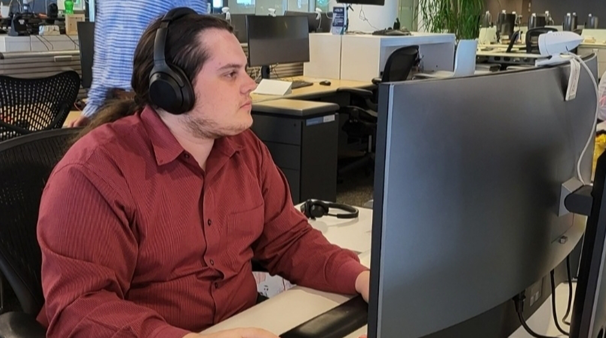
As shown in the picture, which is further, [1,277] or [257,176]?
[1,277]

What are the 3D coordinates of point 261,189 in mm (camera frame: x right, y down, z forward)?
(-84, 40, 1311)

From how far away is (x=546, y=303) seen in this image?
3.72 feet

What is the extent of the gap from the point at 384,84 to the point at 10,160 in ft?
2.80

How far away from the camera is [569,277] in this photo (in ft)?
3.43

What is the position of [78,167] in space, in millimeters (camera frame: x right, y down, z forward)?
(-355, -2, 1029)

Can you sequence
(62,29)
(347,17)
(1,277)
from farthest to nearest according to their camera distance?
1. (347,17)
2. (62,29)
3. (1,277)

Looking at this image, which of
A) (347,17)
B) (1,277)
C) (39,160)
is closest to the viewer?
(39,160)

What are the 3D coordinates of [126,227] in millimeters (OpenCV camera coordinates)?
(-286, 94, 1053)

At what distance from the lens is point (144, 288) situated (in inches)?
43.8

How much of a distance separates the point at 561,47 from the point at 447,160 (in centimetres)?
34

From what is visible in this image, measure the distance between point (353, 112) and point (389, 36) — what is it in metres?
0.78

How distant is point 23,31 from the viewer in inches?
149

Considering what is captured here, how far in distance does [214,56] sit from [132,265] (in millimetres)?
385

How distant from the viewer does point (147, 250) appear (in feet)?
3.57

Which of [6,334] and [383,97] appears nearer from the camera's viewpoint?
[383,97]

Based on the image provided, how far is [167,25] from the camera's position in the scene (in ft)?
3.75

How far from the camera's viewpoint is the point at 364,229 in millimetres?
1591

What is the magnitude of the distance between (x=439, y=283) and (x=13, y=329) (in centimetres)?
70

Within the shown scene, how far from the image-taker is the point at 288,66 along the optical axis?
4.66 m

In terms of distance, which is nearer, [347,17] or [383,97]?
[383,97]

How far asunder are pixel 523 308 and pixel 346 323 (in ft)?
0.90

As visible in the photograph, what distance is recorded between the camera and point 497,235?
0.73 m
